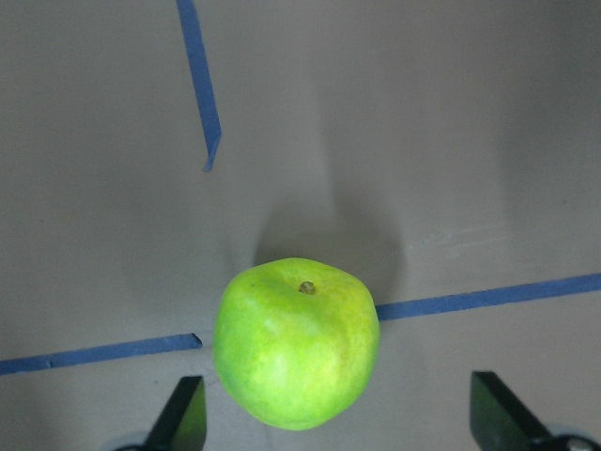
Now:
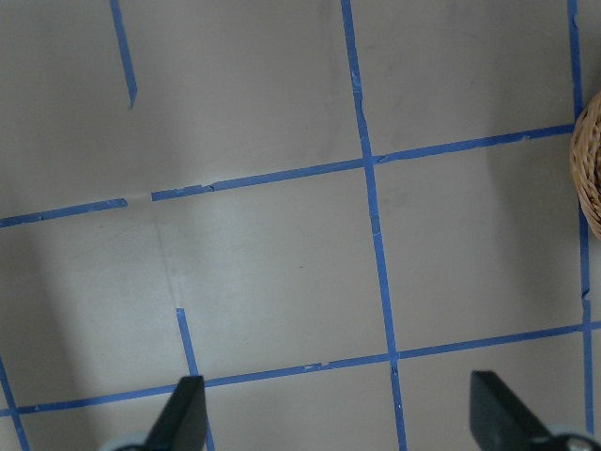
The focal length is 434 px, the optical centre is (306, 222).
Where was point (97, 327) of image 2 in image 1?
out of view
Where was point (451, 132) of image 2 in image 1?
out of view
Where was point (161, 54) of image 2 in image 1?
[270, 61]
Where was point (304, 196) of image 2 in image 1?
[549, 334]
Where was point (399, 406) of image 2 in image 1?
out of view
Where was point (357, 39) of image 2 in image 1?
out of view
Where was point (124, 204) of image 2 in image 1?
[195, 344]
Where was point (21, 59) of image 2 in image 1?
[2, 81]
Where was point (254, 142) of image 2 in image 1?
[451, 230]
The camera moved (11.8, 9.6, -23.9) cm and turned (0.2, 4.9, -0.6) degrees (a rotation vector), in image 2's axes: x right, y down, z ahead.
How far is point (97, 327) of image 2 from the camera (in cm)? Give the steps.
Same point in image 1: out of view, so can't triangulate
Depth ≈ 52.7 cm
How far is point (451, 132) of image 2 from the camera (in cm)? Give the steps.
Same point in image 1: out of view, so can't triangulate
Depth ≈ 48.2 cm
